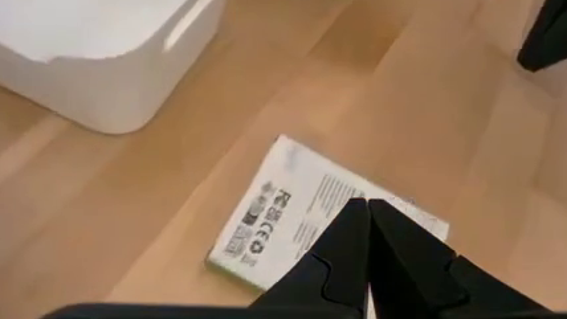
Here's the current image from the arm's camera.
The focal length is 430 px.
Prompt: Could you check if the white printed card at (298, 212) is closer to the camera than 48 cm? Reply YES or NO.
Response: YES

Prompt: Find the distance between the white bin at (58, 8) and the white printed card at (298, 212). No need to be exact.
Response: 20 cm

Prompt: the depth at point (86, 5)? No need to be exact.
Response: 29 cm

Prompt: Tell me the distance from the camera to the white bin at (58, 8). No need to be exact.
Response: 28 cm

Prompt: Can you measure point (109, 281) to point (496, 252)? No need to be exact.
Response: 23 cm

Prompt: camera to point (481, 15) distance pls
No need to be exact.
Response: 37 cm

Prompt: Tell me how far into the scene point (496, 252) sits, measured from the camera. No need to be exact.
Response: 27 cm

